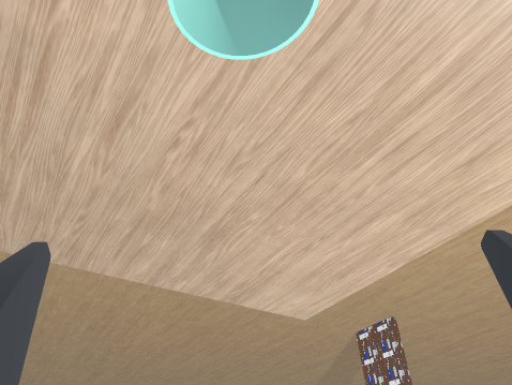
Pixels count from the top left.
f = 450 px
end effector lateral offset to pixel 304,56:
8.2 cm right
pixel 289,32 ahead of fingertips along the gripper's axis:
23.3 cm
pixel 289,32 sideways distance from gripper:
4.4 cm right
